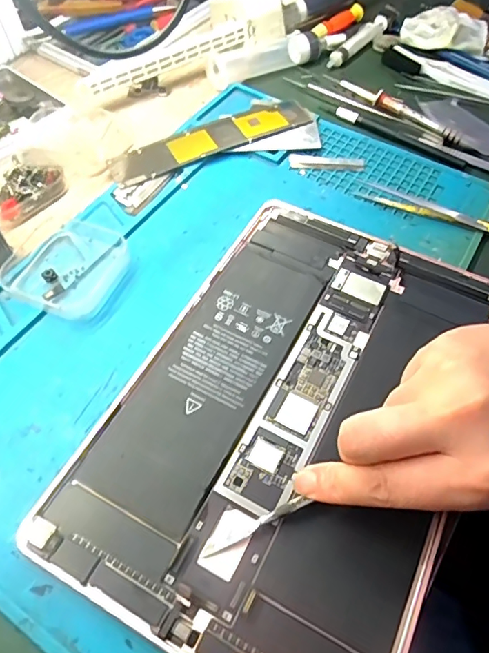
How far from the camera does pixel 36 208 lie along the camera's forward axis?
1.174ft

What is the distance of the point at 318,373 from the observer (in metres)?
0.277

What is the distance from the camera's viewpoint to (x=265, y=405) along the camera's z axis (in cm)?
26.7

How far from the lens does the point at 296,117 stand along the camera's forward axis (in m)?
0.390

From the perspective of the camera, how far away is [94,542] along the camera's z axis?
237 millimetres

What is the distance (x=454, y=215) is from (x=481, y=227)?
20mm

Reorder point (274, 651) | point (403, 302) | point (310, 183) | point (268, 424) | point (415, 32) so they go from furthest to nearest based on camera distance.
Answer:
point (415, 32), point (310, 183), point (403, 302), point (268, 424), point (274, 651)

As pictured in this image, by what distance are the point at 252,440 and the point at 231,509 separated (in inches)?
1.35

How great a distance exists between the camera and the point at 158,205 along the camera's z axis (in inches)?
13.86

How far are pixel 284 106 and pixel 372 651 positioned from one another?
0.370m

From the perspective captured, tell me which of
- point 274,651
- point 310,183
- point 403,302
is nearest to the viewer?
point 274,651

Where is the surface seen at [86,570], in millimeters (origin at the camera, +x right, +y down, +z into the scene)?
(-69, 107, 230)

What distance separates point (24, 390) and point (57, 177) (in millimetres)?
166

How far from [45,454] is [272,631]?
0.452 feet

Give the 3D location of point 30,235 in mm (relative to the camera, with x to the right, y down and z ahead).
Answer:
(-151, -66, 354)

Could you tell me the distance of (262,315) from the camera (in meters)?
0.296

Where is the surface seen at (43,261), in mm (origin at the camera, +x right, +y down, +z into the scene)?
(-128, -43, 323)

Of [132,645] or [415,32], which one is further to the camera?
[415,32]

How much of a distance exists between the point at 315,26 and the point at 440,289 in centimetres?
32.5

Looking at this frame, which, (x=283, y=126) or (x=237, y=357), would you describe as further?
(x=283, y=126)

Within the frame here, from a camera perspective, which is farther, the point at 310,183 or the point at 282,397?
the point at 310,183

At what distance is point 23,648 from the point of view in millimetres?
223

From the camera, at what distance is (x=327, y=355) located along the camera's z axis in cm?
28.2
